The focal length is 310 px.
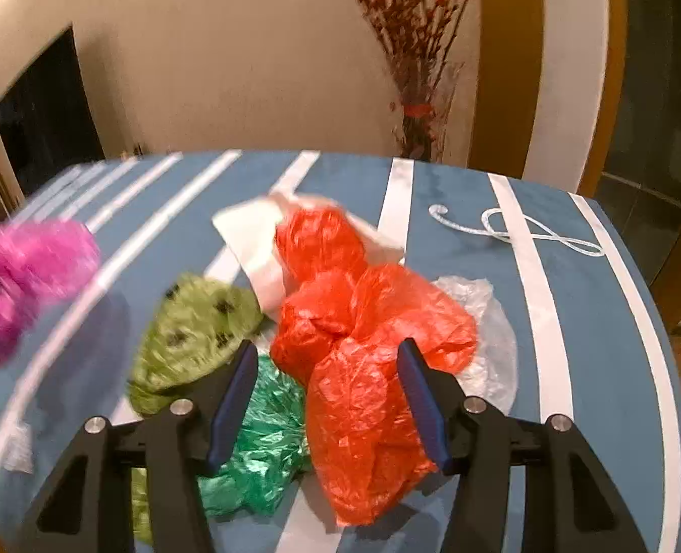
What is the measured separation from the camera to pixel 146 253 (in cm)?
27.7

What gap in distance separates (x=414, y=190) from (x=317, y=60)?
592mm

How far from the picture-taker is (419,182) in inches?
13.93

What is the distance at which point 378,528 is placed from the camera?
11.7cm

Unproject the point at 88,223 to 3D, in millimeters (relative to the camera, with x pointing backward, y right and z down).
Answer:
(-338, -367, -76)

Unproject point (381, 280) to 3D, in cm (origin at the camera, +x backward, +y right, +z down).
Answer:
(-15.5, 2.1, 0.2)

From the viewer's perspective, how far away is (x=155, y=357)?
0.561 ft

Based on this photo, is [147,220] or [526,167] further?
[526,167]

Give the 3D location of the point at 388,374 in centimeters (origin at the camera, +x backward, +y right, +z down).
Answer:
(-12.6, 2.1, 4.2)

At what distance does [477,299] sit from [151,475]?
0.569ft

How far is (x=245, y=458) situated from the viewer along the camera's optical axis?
128 millimetres

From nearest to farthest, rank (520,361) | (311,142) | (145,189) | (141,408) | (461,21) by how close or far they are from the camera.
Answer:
1. (141,408)
2. (520,361)
3. (145,189)
4. (461,21)
5. (311,142)

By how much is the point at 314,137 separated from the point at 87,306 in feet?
2.524

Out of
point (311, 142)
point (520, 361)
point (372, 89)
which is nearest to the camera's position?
point (520, 361)

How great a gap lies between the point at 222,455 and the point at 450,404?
0.200ft

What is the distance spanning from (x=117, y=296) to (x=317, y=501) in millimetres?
242

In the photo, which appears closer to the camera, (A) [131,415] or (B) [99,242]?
(A) [131,415]

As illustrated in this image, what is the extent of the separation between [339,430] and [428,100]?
0.467 m

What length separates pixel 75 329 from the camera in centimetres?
20.4

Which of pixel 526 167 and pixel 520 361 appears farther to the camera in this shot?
pixel 526 167

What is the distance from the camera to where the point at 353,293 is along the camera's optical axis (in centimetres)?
15.3

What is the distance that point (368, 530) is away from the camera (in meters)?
0.116

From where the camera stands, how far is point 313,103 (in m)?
0.764
